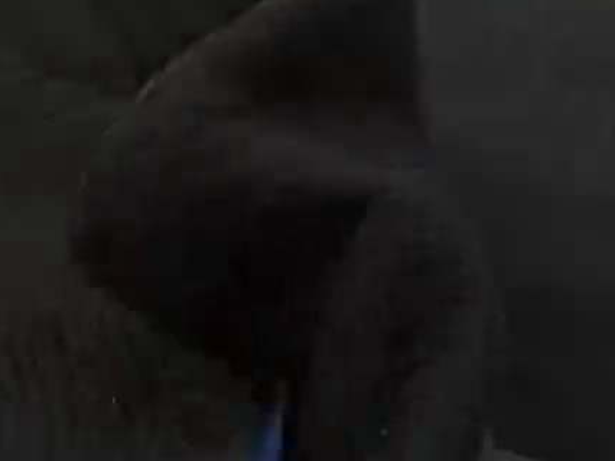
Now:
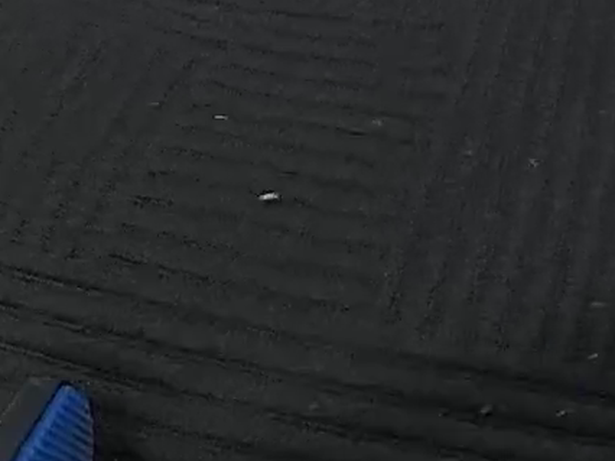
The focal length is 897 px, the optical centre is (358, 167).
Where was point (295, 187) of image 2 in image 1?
out of view
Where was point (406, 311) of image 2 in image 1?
out of view
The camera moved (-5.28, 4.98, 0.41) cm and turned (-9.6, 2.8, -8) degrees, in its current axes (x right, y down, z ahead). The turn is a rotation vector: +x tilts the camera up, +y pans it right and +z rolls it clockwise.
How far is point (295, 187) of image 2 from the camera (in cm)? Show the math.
In image 1: out of view, so can't triangulate
Depth by eye ≈ 17.4 cm
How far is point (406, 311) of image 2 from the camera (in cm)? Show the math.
In image 1: out of view, so can't triangulate
Depth by eye ≈ 15.8 cm
